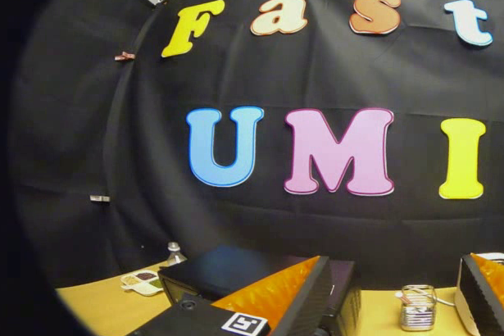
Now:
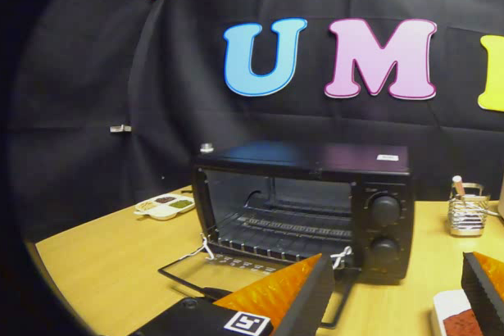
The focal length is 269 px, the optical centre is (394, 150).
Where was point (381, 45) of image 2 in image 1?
[337, 139]
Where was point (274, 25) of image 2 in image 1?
[233, 113]
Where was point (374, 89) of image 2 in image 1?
[332, 186]
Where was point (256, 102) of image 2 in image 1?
[221, 191]
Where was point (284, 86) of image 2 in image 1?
[245, 179]
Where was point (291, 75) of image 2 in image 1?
[251, 169]
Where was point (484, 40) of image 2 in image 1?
[445, 125]
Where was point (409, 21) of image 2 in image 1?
[365, 111]
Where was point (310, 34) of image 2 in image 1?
[267, 124]
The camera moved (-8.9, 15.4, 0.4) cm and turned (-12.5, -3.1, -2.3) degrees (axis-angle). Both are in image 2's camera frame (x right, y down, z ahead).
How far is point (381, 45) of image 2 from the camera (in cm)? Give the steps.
In image 1: (337, 139)
Lens distortion: too large to triangulate
Depth ≈ 81.0 cm
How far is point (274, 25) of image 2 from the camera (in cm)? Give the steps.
In image 1: (233, 113)
Lens distortion: too large to triangulate
Depth ≈ 78.1 cm
